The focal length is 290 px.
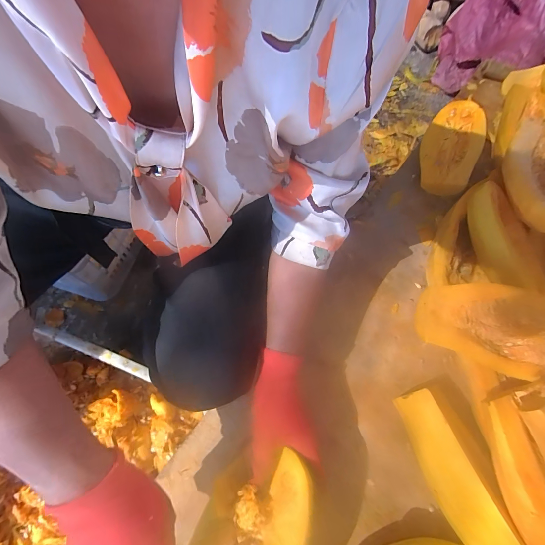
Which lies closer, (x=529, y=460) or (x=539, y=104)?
(x=529, y=460)

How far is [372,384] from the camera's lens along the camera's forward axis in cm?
40.8

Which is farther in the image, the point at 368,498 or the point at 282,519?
the point at 368,498

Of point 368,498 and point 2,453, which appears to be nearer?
point 2,453

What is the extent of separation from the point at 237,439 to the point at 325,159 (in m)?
0.343

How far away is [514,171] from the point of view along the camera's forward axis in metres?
0.438

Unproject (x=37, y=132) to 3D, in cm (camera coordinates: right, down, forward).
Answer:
(-14.6, -8.7, 18.1)

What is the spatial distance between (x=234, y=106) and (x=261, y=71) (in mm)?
46

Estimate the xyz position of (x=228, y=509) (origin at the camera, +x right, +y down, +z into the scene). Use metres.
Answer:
(-0.045, 0.239, 0.295)

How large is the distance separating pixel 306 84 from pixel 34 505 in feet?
2.164

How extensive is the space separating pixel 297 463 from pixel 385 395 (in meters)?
0.165

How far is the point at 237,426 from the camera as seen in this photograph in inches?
14.72

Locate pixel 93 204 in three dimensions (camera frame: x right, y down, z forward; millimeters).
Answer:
(-161, -61, 263)

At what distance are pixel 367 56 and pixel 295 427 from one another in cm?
31.7

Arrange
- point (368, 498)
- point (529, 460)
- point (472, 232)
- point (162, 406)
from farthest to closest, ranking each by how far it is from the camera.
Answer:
point (162, 406), point (472, 232), point (368, 498), point (529, 460)

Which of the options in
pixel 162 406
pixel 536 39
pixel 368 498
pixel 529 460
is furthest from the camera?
pixel 536 39

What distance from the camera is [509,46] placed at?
905 mm

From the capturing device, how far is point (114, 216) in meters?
0.286

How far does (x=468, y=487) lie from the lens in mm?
288

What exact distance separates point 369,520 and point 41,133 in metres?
0.494

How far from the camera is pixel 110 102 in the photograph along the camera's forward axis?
165 mm

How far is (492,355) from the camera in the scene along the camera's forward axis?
1.123 ft

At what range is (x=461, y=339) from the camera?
0.341 m
